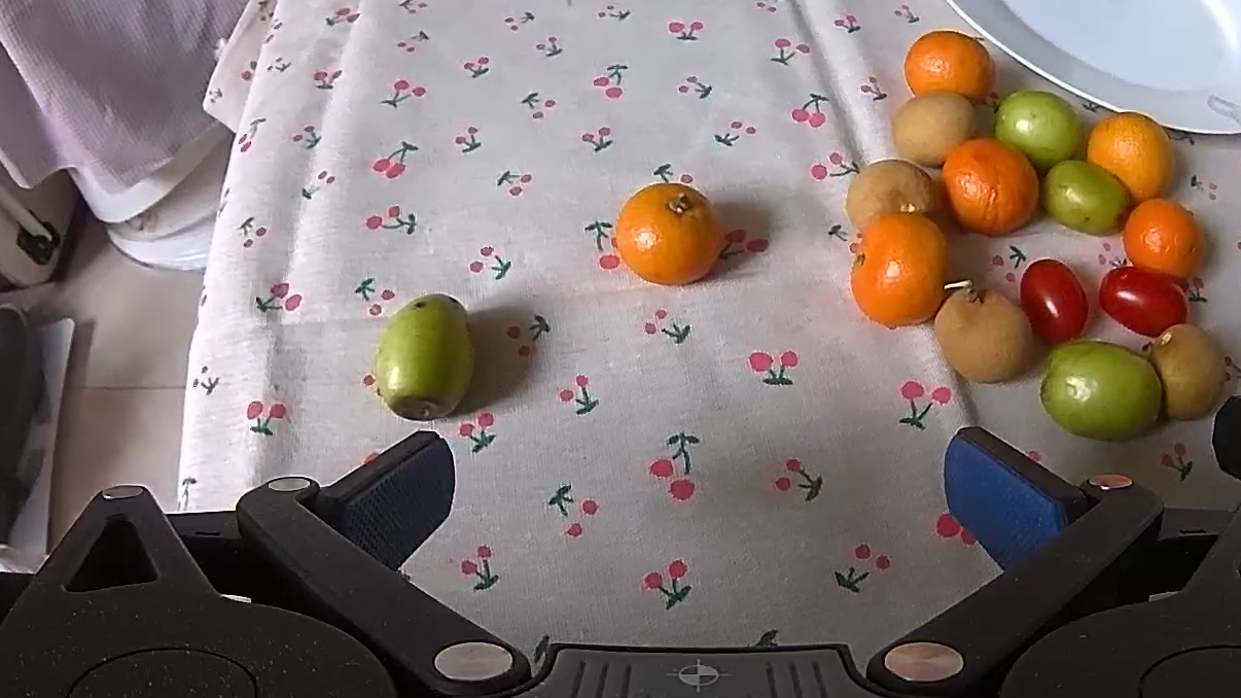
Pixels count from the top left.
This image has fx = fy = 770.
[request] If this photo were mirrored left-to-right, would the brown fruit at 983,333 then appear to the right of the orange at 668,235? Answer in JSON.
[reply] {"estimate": "no"}
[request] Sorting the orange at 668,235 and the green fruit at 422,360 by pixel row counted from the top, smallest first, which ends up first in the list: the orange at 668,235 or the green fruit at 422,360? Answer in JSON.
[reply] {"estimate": "the orange"}
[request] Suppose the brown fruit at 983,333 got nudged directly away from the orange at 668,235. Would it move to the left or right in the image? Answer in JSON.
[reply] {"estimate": "right"}
